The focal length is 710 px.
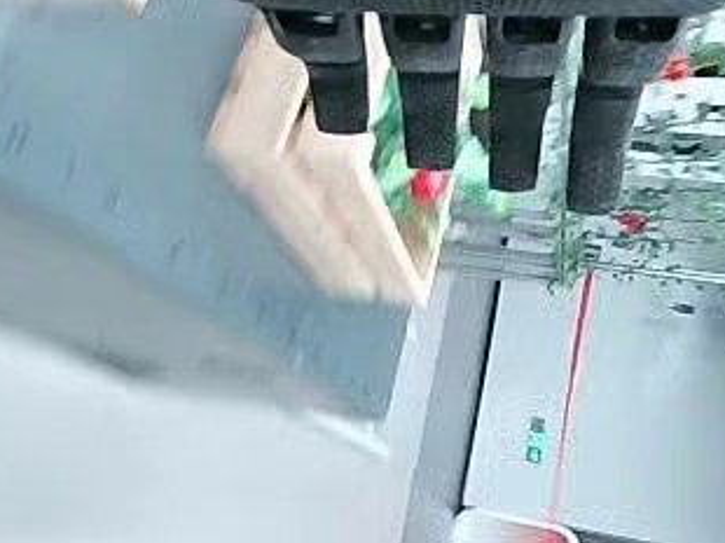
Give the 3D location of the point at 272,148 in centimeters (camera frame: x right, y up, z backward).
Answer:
(-6.7, 9.5, -55.2)

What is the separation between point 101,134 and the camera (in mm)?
455

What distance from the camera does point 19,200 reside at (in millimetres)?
410

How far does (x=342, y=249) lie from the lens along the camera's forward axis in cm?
69.2

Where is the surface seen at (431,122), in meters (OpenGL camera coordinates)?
(0.016, 0.035, -0.163)

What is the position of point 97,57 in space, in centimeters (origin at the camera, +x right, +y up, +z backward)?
(-15.5, 12.8, -43.8)

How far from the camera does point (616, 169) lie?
0.154 meters

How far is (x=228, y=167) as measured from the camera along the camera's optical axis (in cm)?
58.6

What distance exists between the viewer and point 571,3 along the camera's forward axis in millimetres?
71

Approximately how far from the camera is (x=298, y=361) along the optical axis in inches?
31.67

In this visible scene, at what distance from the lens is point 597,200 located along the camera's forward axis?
0.162 metres

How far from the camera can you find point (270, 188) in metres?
0.602
